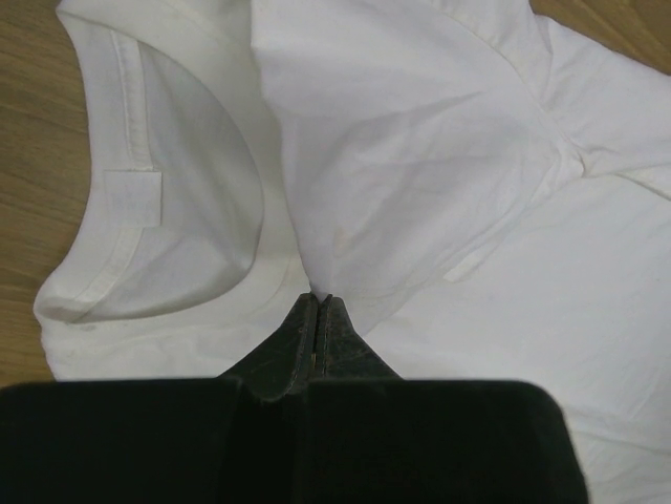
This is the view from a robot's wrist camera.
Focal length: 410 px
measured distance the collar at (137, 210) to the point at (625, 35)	30.9 centimetres
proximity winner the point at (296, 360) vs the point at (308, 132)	the point at (296, 360)
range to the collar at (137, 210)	22.0 centimetres
